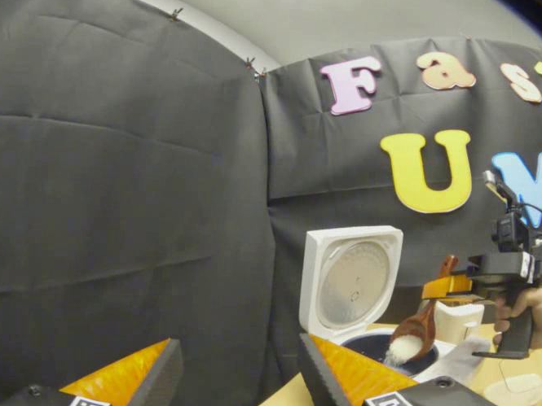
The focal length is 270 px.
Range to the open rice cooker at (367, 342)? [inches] ~19.9 inches
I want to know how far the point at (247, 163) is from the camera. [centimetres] ~111.3 centimetres
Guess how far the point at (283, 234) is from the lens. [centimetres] ~114.9 centimetres
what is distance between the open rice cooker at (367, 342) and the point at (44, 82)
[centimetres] ~106.7 centimetres
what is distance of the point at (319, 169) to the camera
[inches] ~43.4 inches
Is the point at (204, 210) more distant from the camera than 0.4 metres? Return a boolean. true
